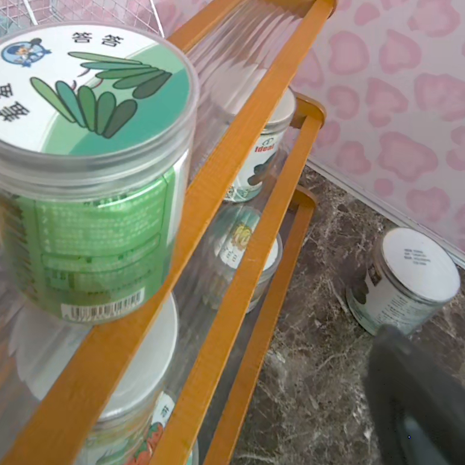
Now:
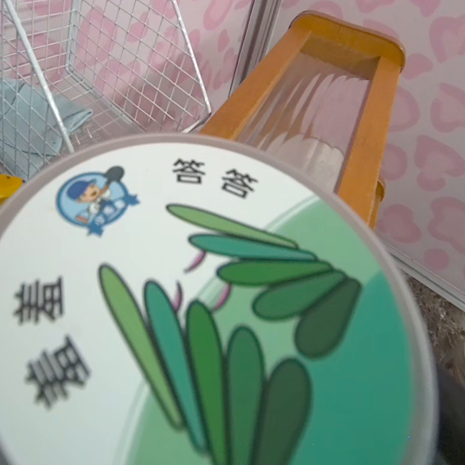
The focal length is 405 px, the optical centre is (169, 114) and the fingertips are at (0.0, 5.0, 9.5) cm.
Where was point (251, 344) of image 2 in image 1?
[110, 96]
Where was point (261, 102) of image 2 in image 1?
[208, 33]
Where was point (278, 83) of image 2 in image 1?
[226, 19]
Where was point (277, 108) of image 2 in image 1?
[229, 41]
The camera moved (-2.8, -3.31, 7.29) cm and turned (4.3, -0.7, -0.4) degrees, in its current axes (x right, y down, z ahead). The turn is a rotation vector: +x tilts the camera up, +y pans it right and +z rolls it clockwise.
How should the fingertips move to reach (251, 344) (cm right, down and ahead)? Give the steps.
In image 1: (110, 96)
Lens distortion: small
Corrected for the turn = (110, 96) rotated by (-4.3, 0.7, 0.4) degrees = (115, 126)
Disparity in y = 126 - 344 = -218 px
Pixels from centre = 126 - 114 = 12 px
Depth = (focal length × move down - pixels from centre × move ahead) / disparity = (405 × (-3.31) - 12 × 7.29) / (-218) = (-1340.55 - 87.48) / (-218) = -1428.03 / (-218) = 6.6 cm
Right of the camera ≈ 1.3 cm
Down from the camera ≈ 3.5 cm
From the fingertips = (right, down, depth) - fingertips = (1.3, 3.5, 6.6) - (0.0, 5.0, 9.5) = (1.3, -1.5, -2.9) cm
Is that point where the fingertips would close? no
